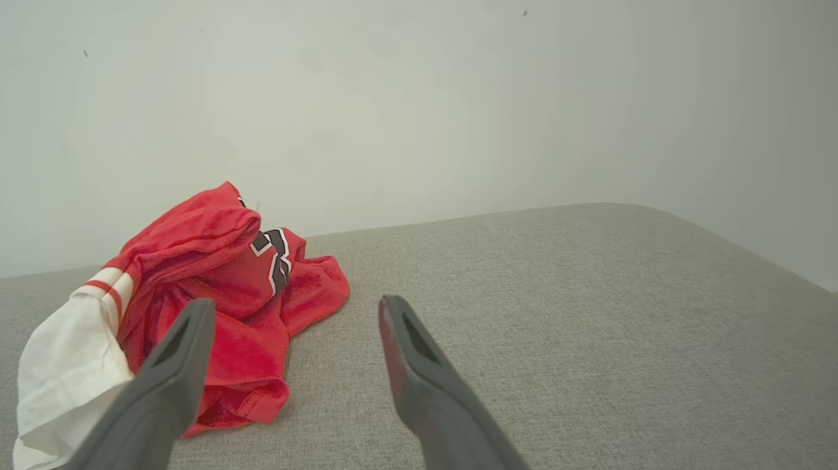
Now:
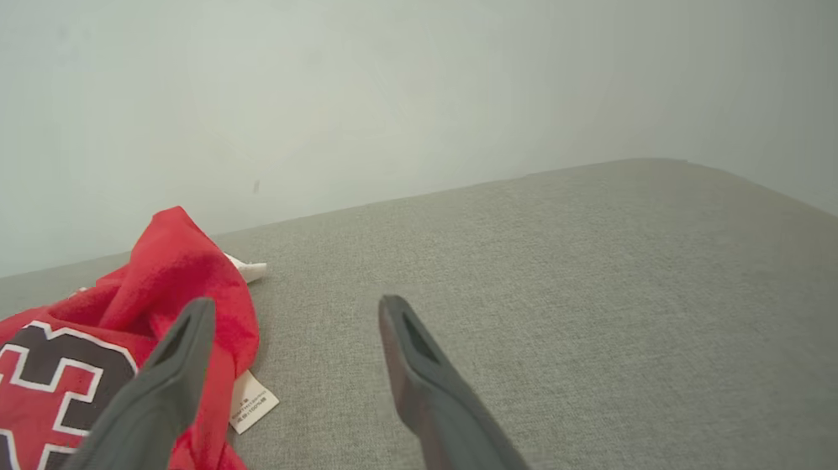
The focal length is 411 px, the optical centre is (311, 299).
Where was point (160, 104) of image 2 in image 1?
[173, 125]
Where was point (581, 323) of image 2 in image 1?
[537, 343]
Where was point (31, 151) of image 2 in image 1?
[46, 160]
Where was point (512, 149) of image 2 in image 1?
[496, 187]
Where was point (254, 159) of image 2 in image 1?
[257, 181]
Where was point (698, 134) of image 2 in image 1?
[665, 183]
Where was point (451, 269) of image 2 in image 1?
[431, 292]
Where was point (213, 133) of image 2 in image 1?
[220, 154]
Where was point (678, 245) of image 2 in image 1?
[629, 282]
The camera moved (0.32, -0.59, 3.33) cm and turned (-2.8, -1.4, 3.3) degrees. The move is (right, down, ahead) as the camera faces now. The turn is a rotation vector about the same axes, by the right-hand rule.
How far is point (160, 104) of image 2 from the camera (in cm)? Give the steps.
Same point in image 1: (173, 125)
Lens distortion: small
Without the rotation = (173, 125) rotated by (2.8, 1.4, -3.3) degrees = (171, 111)
Disparity in x = 171 − 160 = 11 px
Pixels from centre = 171 − 311 = -140 px
Depth = (focal length × move right − pixels from centre × move ahead) ÷ disparity = (411 × 0.32 − (-140) × 3.33) ÷ 11 = (131.52 − (-466.2)) ÷ 11 = 597.72 ÷ 11 = 54.3 cm
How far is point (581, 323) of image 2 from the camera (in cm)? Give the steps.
Same point in image 1: (537, 343)
Lens distortion: small
Without the rotation = (537, 343) rotated by (2.8, 1.4, -3.3) degrees = (551, 310)
Disparity in x = 551 − 581 = -30 px
Pixels from centre = 551 − 311 = 240 px
Depth = (focal length × move right − pixels from centre × move ahead) ÷ disparity = (411 × 0.32 − 240 × 3.33) ÷ (-30) = (131.52 − 799.2) ÷ (-30) = -667.68 ÷ (-30) = 22.3 cm
